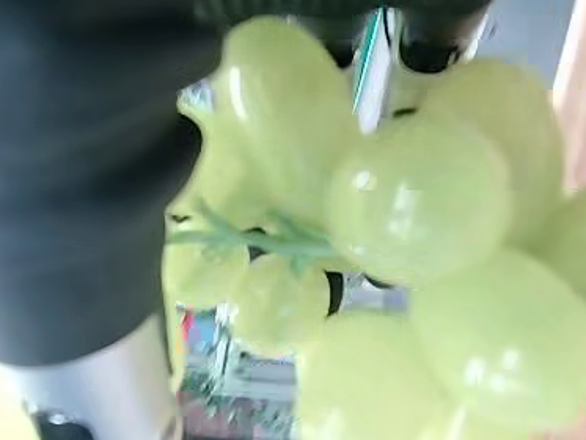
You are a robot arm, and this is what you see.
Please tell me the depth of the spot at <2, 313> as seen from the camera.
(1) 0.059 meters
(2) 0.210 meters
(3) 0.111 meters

(1)

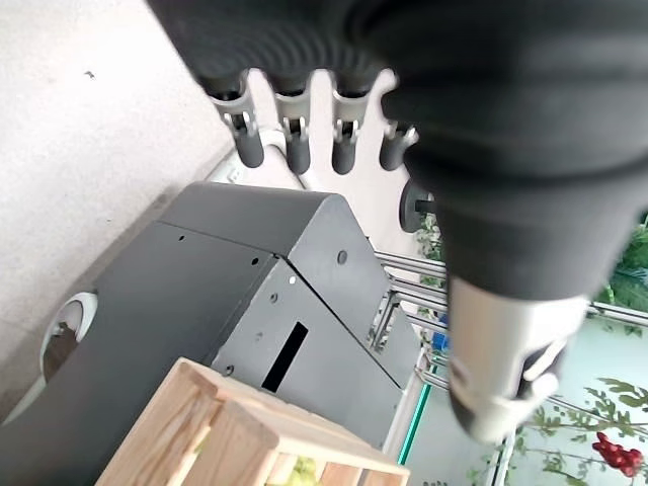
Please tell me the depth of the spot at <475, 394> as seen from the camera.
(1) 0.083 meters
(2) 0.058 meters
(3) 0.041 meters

(1)

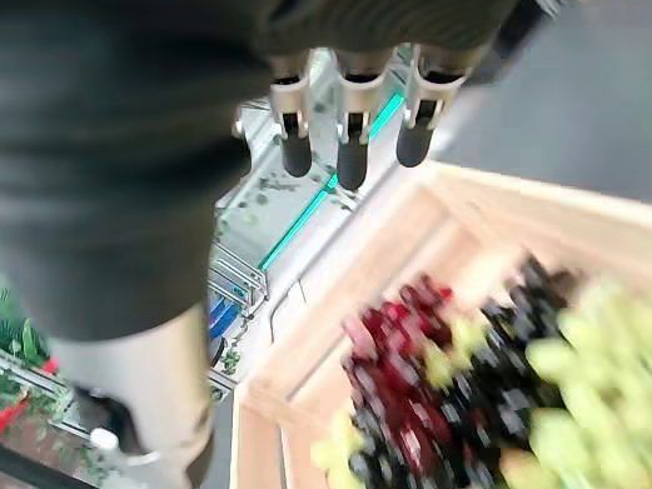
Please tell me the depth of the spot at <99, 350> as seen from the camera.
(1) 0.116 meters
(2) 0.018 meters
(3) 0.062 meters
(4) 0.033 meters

(3)

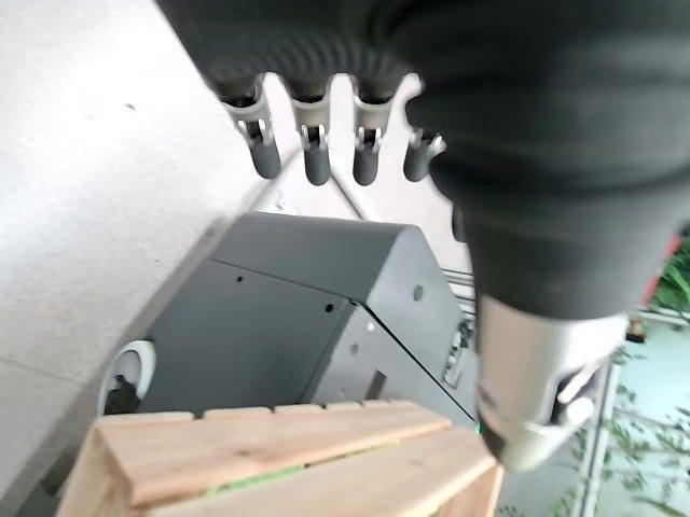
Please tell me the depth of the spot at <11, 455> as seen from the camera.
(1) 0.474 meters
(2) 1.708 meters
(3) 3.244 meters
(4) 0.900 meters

(1)

